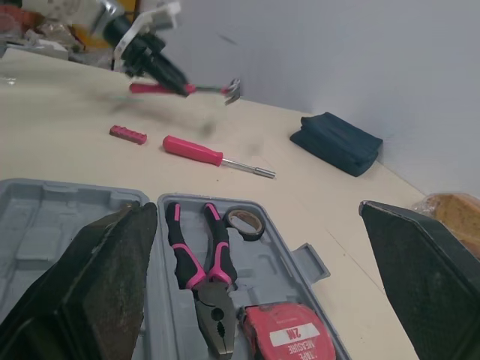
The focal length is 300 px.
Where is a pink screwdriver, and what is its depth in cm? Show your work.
Pixel: (174, 145)
Edge pixels: (162, 142), (274, 177)
Size in pixels = √((274 - 162)² + (177 - 142)²) = 117 px
Actual size ≈ 17.4 cm
Depth = focal length · actual size / size in pixels = 300 · 17.4 / 117 = 44.6 cm
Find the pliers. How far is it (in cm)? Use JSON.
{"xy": [214, 304], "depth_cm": 20.7}
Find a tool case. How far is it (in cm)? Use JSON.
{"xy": [42, 213], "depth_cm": 24.0}
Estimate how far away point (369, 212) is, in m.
0.096
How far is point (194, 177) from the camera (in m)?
0.390
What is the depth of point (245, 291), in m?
0.233
